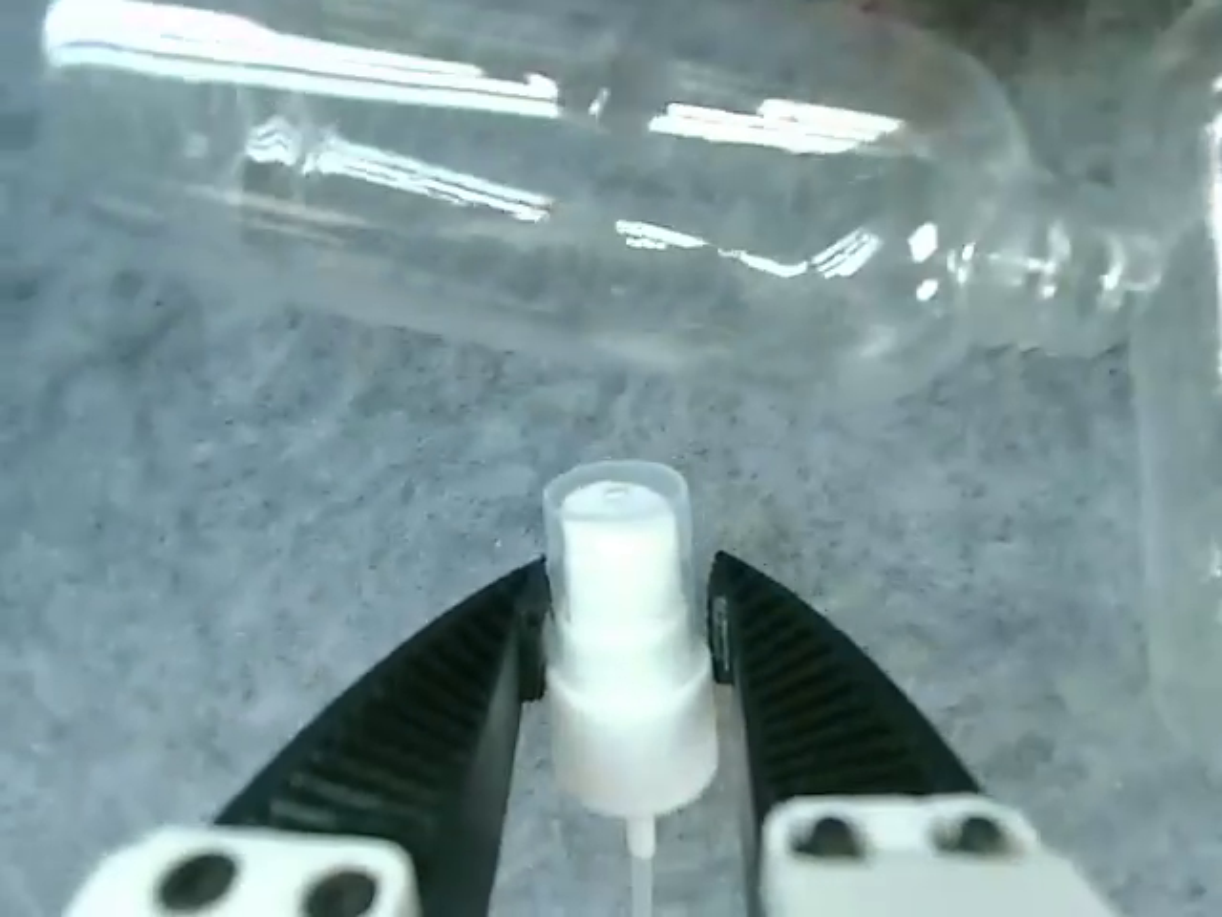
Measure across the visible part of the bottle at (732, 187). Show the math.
Actual size ≈ 14.7 cm
Endpoints: (51, 76), (1144, 254)
Size in the image = √((1144 − 51)² + (254 − 76)²) = 1107 px
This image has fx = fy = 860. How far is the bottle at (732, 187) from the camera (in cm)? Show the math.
Distance from the camera = focal length × actual size / size in the image = 860 × 14.7 / 1107 = 11.4 cm
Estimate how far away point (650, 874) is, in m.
0.162
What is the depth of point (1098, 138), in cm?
10.9
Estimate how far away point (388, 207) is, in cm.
11.8
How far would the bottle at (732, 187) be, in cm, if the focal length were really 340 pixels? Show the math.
Distance from the camera = focal length × actual size / size in the image = 340 × 14.7 / 1107 = 4.5 cm
